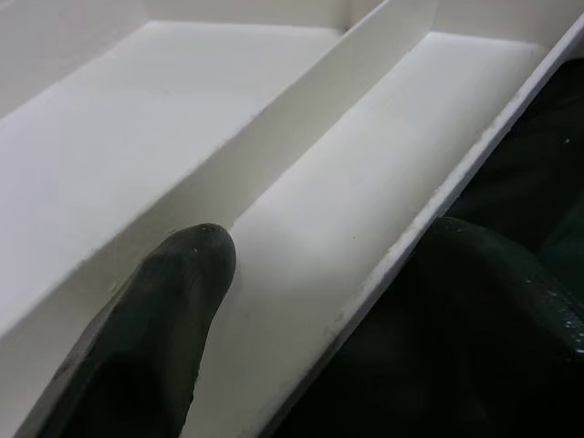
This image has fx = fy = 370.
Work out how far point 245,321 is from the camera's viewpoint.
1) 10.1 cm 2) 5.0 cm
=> 1
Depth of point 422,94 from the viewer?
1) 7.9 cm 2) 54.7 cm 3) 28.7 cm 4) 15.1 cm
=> 4
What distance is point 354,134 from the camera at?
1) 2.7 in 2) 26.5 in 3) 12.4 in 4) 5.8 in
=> 4
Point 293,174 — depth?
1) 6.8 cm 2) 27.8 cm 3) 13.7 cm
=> 3
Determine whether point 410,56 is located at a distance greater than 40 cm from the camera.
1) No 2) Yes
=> 1
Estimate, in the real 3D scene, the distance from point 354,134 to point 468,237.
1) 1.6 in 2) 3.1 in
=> 2
